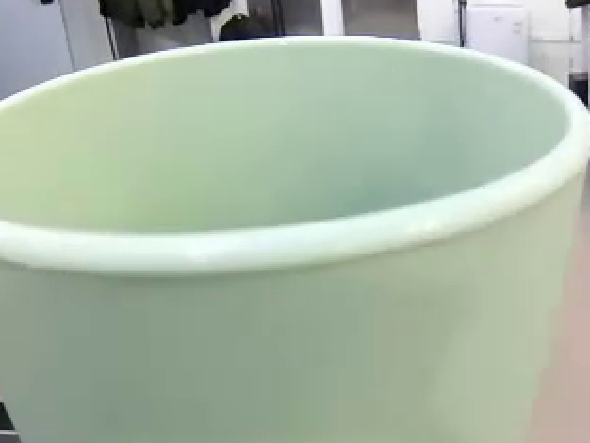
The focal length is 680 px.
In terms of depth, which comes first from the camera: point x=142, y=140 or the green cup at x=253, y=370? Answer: The green cup at x=253, y=370.
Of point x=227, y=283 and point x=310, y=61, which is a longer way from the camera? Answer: Point x=310, y=61.
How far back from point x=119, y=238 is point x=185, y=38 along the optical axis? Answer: Roughly 3914 mm.
